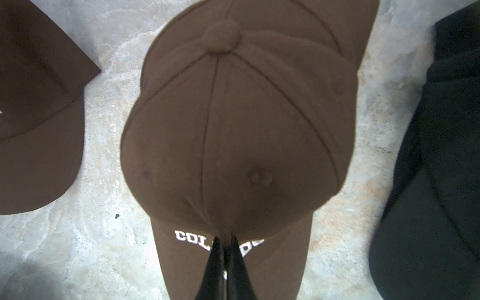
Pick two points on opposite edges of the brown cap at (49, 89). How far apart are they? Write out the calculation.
Actual span ≈ 18.5 cm
Endpoints: (49, 19), (49, 202)
Apparent span = 202 − 19 = 183 px
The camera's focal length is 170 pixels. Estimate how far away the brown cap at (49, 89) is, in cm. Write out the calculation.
Depth = focal length × actual span / apparent span = 170 × 18.5 / 183 = 17.2 cm
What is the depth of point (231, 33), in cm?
7.2
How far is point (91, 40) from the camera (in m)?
0.198
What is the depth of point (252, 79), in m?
0.071
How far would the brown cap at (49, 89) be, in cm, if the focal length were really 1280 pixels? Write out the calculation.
Depth = focal length × actual span / apparent span = 1280 × 18.5 / 183 = 129.4 cm
